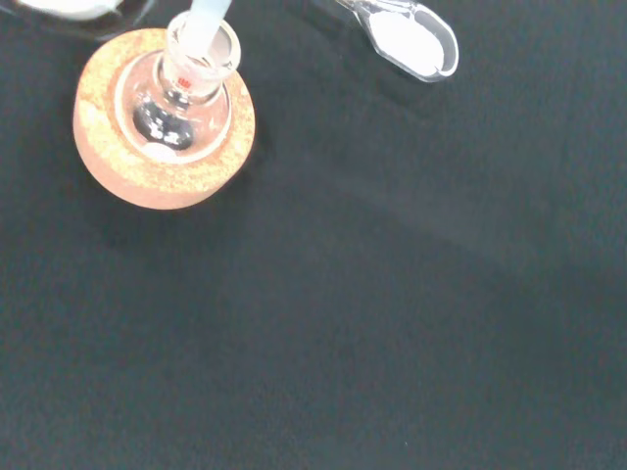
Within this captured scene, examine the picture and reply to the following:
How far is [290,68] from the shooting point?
1.088 feet

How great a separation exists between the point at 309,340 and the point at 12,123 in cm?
17.1

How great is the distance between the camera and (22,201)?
263 mm

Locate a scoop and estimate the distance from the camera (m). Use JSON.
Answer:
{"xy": [407, 38], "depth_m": 0.361}

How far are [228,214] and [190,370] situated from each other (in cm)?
7.8

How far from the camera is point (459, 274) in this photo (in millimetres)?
355

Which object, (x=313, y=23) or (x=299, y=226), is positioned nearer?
(x=299, y=226)

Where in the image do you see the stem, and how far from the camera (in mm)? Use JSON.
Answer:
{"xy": [207, 18], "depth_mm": 204}

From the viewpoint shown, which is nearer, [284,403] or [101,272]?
[101,272]

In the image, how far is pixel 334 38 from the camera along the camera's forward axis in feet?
1.141

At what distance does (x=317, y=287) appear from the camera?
0.314 m

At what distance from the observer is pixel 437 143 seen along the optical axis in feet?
1.200

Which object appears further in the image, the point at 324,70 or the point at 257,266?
the point at 324,70

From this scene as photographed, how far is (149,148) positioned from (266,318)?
10.1 cm

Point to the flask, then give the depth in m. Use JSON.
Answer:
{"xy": [175, 98], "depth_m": 0.234}

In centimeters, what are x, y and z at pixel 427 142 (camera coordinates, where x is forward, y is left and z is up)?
(36.3, -6.7, 5.7)

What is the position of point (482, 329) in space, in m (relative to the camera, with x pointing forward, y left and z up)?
(0.354, -0.098, -0.055)

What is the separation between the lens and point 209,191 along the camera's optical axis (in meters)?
0.273

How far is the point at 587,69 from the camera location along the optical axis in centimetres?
43.6

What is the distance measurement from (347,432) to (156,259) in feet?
0.425
